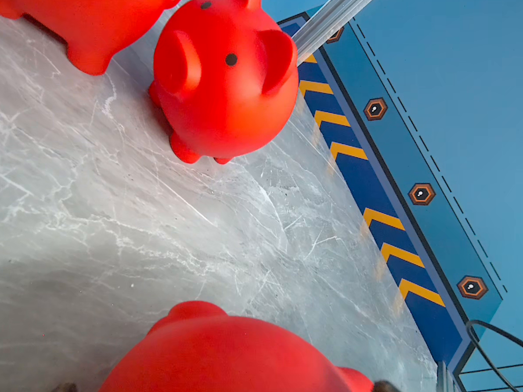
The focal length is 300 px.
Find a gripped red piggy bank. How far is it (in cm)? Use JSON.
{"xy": [224, 86], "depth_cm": 17.9}
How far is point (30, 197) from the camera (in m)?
0.130
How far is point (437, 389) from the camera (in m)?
0.490
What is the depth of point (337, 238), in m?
0.406
